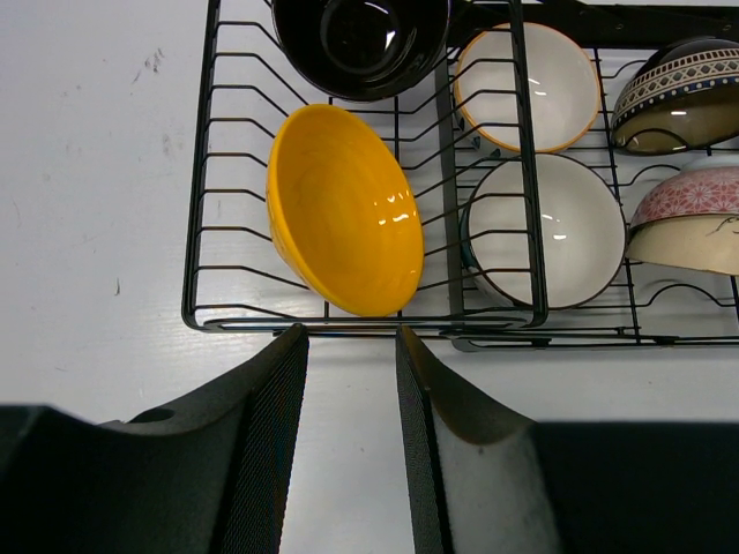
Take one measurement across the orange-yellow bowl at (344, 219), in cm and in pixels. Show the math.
Actual span ~ 12.1 cm
Edges: (329, 106), (357, 314)
Span in the image = sqrt((357 - 329)**2 + (314 - 106)**2) = 210 px
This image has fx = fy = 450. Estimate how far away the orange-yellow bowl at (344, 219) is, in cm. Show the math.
Distance from the camera = focal length * actual span / span in the image = 450 * 12.1 / 210 = 25.9 cm
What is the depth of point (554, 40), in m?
0.356
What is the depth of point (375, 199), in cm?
29.1
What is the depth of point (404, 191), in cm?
29.9
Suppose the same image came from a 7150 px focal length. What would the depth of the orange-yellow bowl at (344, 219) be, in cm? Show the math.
Distance from the camera = focal length * actual span / span in the image = 7150 * 12.1 / 210 = 412.0 cm
